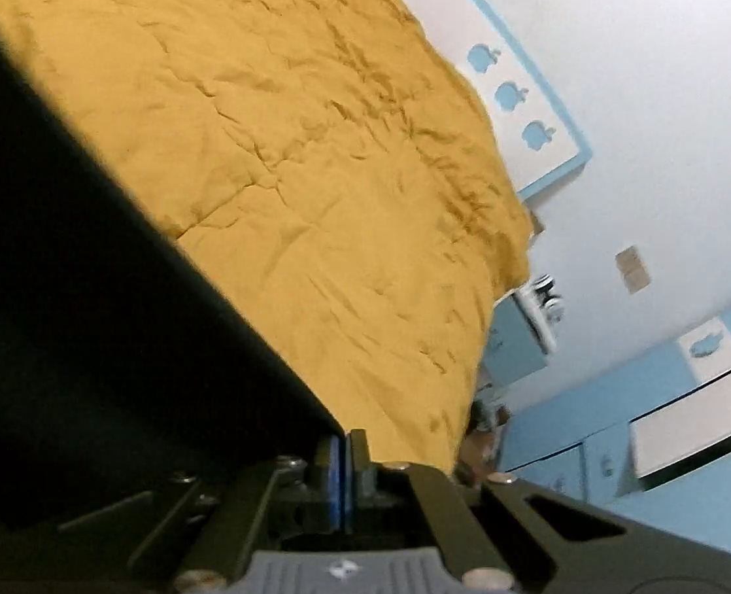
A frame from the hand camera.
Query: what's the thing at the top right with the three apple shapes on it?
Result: It looks like a white panel with a light blue border, probably the end of a bed.
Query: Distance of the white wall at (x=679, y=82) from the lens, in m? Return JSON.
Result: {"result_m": 1.439}
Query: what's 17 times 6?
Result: it's 102
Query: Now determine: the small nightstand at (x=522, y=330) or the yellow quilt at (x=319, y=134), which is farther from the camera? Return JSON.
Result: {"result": "small nightstand"}
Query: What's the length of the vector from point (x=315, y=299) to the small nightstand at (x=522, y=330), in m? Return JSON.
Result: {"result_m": 1.198}
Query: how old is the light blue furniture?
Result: can't tell from a photo
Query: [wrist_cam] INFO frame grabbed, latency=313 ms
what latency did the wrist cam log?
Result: It logged a latency of 313 ms.
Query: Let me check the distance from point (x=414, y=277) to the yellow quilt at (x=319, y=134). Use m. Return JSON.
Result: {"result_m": 0.262}
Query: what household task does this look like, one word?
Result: Bedmaking
